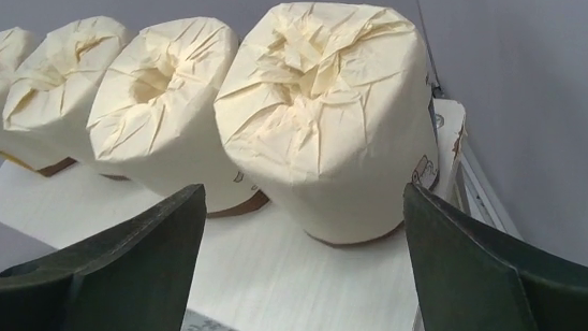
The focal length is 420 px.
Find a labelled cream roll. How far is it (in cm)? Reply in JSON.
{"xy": [324, 97], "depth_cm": 20.6}
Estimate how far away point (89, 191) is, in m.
0.410
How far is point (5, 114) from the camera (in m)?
0.321
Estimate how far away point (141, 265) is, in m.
0.093
